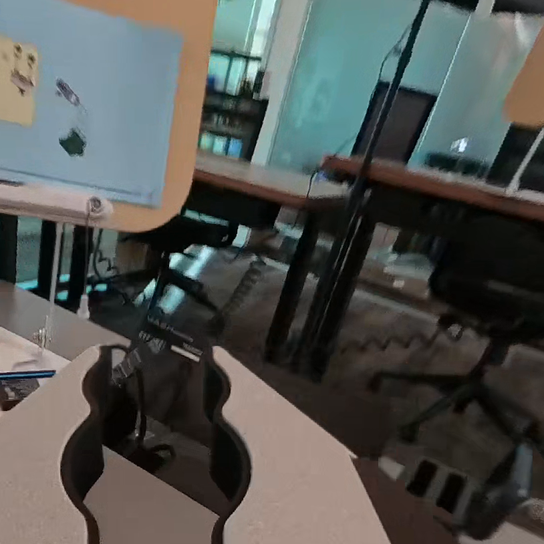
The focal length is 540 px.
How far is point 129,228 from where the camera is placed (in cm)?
43.5

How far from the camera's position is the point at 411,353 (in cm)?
301.1

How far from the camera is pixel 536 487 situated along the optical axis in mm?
1965

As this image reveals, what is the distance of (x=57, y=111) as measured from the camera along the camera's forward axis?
406 mm

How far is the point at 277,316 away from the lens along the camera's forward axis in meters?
2.083

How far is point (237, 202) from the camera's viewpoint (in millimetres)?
1796

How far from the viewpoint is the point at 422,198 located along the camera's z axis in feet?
5.137

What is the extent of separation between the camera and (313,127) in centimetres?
407.5
